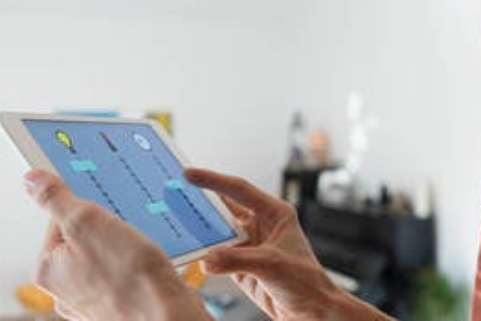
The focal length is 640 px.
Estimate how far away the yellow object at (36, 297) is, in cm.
306.1
